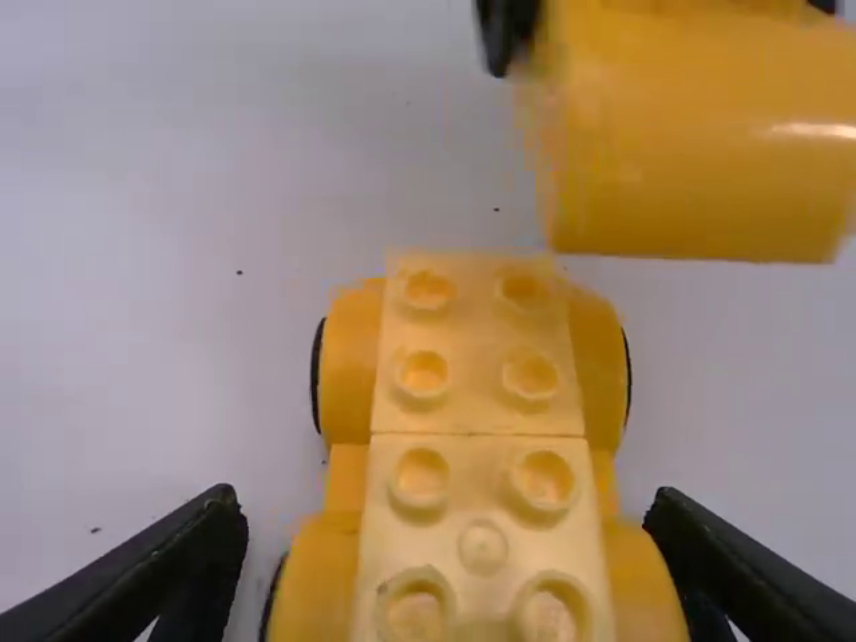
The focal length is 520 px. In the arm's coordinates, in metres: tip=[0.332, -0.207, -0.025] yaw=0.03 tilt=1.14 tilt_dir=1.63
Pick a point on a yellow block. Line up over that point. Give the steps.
Yellow block: pixel (483, 541)
Where the gripper would land: (442, 515)
Gap right in the image ≈ 0.007 m
Gap up in the image ≈ -0.012 m
Image right, in the arm's axes = (cos(yaw), sin(yaw)) = (cos(0.03), sin(0.03)) = (1.000, 0.030)
Image up, in the arm's axes = (-sin(yaw), cos(yaw)) = (-0.030, 1.000)
Move = gap right × image right + gap up × image up = 0.007 × (1.000, 0.030) + (-0.012) × (-0.030, 1.000) = (0.007, -0.012) m
Goal = tip + move = (0.332, -0.207) + (0.007, -0.012) = (0.339, -0.219) m
Length of the move = √(0.007² + (-0.012)²) = 0.014 m
Lined up before the move (within 0.02 m)? 0.014 < 0.02, so yes
